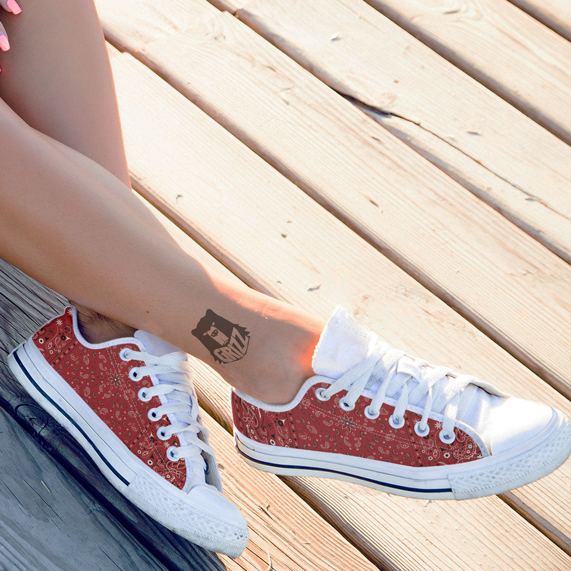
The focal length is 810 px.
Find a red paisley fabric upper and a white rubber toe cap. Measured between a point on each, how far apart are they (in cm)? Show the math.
Red paisley fabric upper: pixel (351, 431), depth ≈ 60.9 cm
White rubber toe cap: pixel (193, 514), depth ≈ 58.5 cm
Offset across the image ≈ 12.8 cm
Depth offset = 60.9 − 58.5 = 2.4 cm
Total distance = √(offset across the image² + depth offset²) = √(12.8² + 2.4²) = 13.0 cm
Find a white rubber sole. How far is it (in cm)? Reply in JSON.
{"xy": [125, 462], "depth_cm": 60.2}
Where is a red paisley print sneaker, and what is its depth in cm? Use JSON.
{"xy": [134, 425], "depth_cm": 61.1}
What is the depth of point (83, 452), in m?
0.630
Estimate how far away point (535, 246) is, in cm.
74.6
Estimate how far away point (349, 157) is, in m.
0.786
